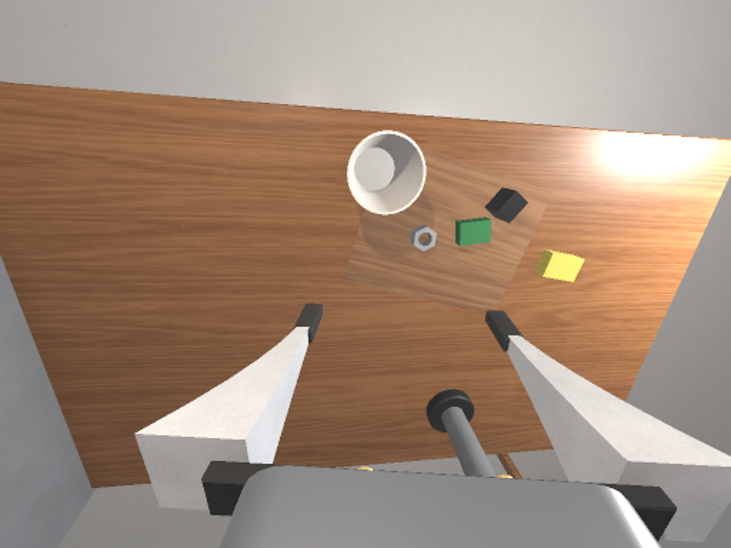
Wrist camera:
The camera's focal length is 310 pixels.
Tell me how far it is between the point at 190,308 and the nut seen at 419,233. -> About 0.35m.
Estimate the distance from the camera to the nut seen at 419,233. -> About 0.45m.
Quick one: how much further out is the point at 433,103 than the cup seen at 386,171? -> About 0.83m.
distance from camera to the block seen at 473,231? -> About 0.46m.
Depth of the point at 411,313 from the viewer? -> About 0.52m.
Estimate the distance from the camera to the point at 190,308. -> About 0.46m.
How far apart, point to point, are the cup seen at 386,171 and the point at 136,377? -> About 0.50m.
